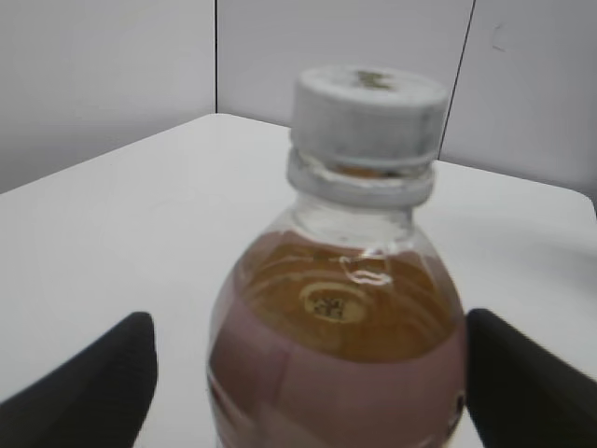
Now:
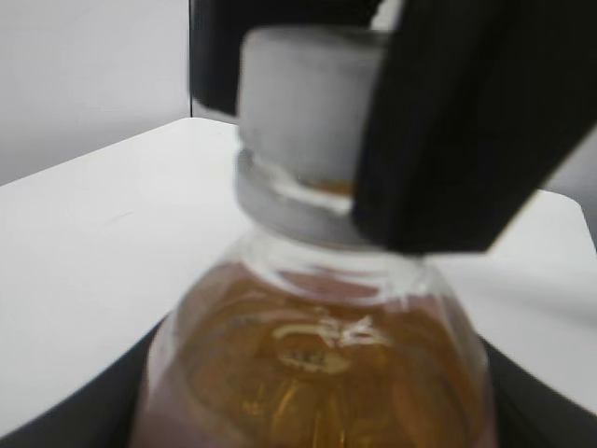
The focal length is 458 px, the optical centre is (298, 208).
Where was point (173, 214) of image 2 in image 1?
[204, 203]
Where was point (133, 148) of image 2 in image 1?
[165, 143]
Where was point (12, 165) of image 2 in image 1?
[56, 157]
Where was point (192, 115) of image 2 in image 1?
[217, 111]
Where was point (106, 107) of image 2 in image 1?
[140, 104]
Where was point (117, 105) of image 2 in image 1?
[150, 102]
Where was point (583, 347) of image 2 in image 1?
[585, 331]
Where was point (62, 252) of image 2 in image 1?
[107, 236]
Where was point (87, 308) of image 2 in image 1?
[131, 285]
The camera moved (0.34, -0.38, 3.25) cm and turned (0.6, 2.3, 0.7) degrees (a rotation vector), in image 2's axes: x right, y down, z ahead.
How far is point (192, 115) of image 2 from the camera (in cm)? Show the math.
In image 1: (217, 111)
Lens distortion: small
Corrected for the turn = (217, 111) rotated by (-0.6, -2.3, -0.7) degrees = (197, 116)
Parallax in x = 197 - 192 = 5 px, too small to triangulate
Depth by eye: about 77.6 cm
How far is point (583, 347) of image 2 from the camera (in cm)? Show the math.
In image 1: (585, 331)
Lens distortion: small
Corrected for the turn = (585, 331) rotated by (-0.6, -2.3, -0.7) degrees = (562, 330)
Parallax in x = 562 - 583 = -21 px
Pixels from centre = 562 - 298 = 264 px
Depth = (focal length * move right - pixels from centre * move ahead) / parallax = (458 * 0.34 - 264 * 3.25) / (-21) = (155.72 - 858) / (-21) = -702.28 / (-21) = 33.4 cm
